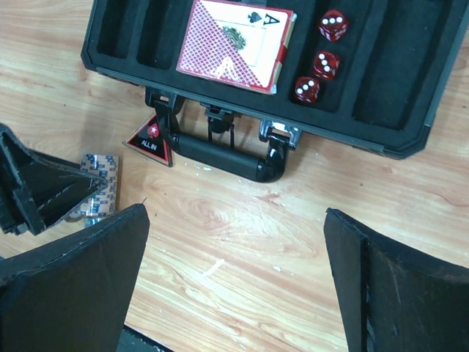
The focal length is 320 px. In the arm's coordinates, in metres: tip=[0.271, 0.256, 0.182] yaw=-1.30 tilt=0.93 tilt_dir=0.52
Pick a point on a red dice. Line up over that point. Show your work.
Red dice: pixel (308, 84)
Spot straight below the gripper: (297, 193)
Offset right in the picture ≈ 0.019 m
Offset up in the picture ≈ 0.091 m
Picture right, in the arm's axes = (cos(yaw), sin(yaw)) = (cos(-1.30), sin(-1.30)) = (0.267, -0.964)
Picture up, in the arm's axes = (-sin(yaw), cos(yaw)) = (0.964, 0.267)
Move = offset right × picture right + offset up × picture up = 0.019 × (0.267, -0.964) + 0.091 × (0.964, 0.267) = (0.093, 0.006) m
Goal = tip + move = (0.271, 0.256) + (0.093, 0.006) = (0.364, 0.262) m
Distance to move = √(0.093² + 0.006²) = 0.093 m
Already lined up (within 0.02 m)? 0.093 ≥ 0.02, so no
